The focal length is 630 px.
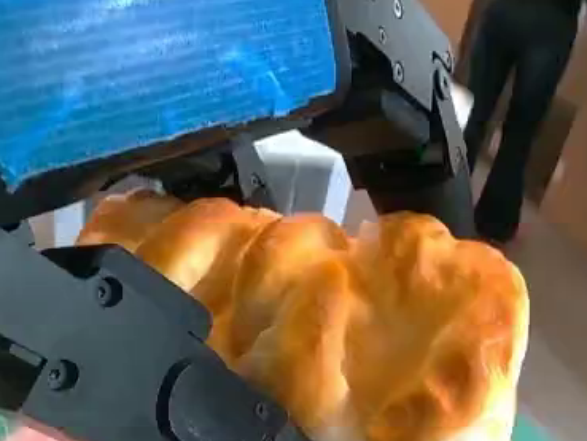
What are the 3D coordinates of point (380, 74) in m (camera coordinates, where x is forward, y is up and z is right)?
(0.115, 0.026, 0.016)

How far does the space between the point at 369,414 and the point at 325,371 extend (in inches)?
0.49

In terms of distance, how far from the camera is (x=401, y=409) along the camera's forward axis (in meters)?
0.115

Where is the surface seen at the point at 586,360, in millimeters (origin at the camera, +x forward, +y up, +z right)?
(1798, -424, 892)

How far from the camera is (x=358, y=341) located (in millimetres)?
123

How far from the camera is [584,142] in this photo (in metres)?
2.369

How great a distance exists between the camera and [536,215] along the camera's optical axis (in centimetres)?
269.4

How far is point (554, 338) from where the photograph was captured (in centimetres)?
188.5

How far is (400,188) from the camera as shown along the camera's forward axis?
5.88 inches

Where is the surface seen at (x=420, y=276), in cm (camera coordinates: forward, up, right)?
(12.4, -1.1, 2.6)

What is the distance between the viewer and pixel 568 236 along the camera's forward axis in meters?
2.410

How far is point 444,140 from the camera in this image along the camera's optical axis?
140 millimetres

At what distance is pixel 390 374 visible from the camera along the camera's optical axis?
120mm
